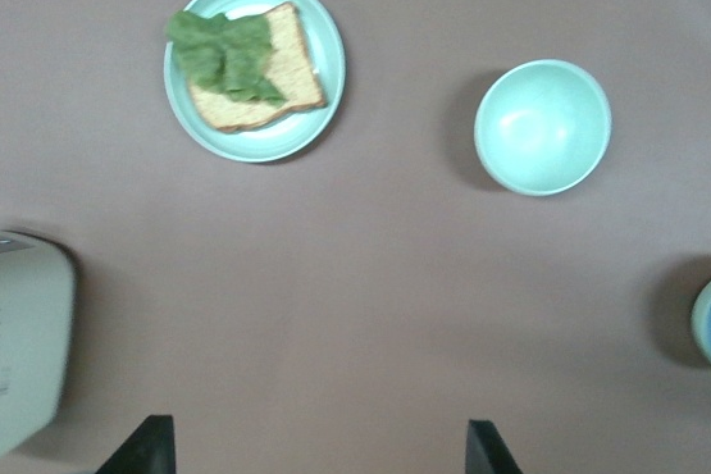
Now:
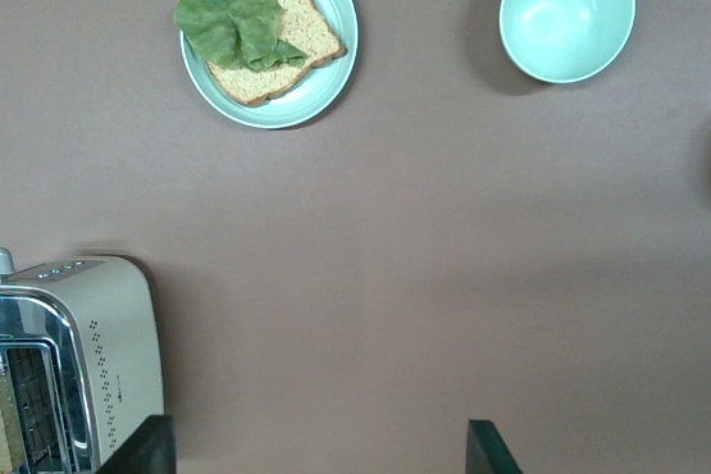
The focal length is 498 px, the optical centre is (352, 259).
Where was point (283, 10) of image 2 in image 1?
[274, 50]
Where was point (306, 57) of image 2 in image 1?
[286, 100]
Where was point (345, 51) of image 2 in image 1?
[325, 104]
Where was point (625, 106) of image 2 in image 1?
[583, 228]
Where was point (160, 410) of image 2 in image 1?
[51, 409]
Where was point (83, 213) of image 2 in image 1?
[28, 191]
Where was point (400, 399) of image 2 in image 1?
[298, 457]
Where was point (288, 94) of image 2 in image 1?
[260, 130]
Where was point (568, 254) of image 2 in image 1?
[496, 356]
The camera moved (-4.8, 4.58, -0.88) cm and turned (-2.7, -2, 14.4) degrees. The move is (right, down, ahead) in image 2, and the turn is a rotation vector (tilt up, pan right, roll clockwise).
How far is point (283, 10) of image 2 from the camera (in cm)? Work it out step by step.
Same point in image 1: (274, 50)
Lens distortion: small
Corrected for the turn = (274, 50) rotated by (2.7, 2, -14.4) degrees = (237, 48)
Parallax in x = 237 - 283 = -46 px
Pixels from centre = 237 - 352 = -115 px
Depth = (focal length · move right - pixels from centre · move ahead) / parallax = (498 · (-4.8) - (-115) · (-0.88)) / (-46) = (-2390.4 - 101.2) / (-46) = -2491.6 / (-46) = 54.2 cm
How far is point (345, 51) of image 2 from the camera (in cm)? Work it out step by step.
Same point in image 1: (325, 104)
Lens distortion: small
Corrected for the turn = (325, 104) rotated by (2.7, 2, -14.4) degrees = (301, 88)
Parallax in x = 301 - 345 = -44 px
Pixels from centre = 301 - 352 = -51 px
Depth = (focal length · move right - pixels from centre · move ahead) / parallax = (498 · (-4.8) - (-51) · (-0.88)) / (-44) = (-2390.4 - 44.88) / (-44) = -2435.28 / (-44) = 55.3 cm
